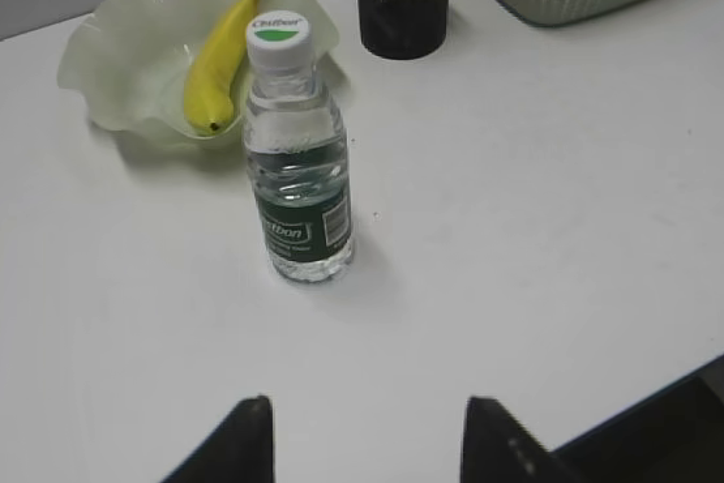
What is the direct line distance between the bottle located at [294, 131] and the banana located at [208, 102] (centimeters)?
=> About 14.7 centimeters.
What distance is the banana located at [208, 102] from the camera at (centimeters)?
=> About 44.8 centimeters.
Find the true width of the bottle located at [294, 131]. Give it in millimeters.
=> About 53 millimeters.
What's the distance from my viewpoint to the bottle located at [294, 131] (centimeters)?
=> About 32.8 centimeters.
